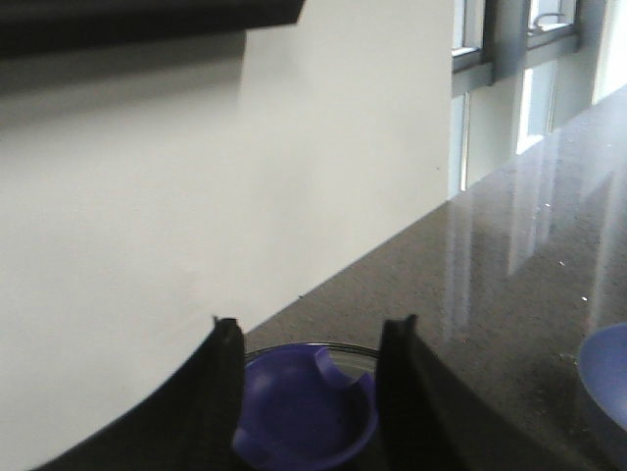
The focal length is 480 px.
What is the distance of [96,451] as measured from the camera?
6.1cm

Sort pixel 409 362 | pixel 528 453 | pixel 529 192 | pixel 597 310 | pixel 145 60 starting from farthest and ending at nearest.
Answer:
pixel 529 192
pixel 597 310
pixel 145 60
pixel 409 362
pixel 528 453

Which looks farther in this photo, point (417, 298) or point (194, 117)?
point (417, 298)

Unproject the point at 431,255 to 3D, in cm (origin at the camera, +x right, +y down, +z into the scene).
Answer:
(15.4, 5.2, 63.3)

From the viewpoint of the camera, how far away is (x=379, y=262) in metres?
0.623

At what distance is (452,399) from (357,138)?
0.519 metres

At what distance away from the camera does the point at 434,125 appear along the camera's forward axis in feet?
2.324

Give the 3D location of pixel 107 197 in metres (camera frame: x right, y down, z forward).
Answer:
(-0.161, -0.014, 0.378)

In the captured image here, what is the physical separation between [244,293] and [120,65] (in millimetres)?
250

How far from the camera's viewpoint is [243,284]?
0.500 metres

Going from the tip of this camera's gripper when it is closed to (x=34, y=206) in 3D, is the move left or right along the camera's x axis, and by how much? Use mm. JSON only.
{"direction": "left", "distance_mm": 196}

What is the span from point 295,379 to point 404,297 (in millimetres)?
378

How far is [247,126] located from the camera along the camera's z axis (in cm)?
45.9

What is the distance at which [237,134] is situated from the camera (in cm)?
45.3

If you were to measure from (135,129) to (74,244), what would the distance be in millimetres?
100

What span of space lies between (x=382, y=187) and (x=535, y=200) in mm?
280

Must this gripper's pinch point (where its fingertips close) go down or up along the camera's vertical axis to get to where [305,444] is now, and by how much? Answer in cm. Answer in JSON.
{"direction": "down", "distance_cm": 4.8}

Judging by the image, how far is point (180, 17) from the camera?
12.64 inches

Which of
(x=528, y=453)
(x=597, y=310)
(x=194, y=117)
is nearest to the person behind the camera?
(x=528, y=453)

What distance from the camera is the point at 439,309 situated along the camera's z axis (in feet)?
1.744

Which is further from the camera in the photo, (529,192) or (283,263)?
(529,192)

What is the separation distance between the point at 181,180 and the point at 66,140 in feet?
0.322

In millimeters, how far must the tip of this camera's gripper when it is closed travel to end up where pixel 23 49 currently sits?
248

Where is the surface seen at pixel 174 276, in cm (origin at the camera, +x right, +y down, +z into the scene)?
(-12.6, 5.4, 43.7)

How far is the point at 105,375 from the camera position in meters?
0.411

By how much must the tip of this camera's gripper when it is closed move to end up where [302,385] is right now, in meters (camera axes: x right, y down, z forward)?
(-0.004, 0.034, 0.077)

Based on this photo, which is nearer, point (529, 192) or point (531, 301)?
point (531, 301)
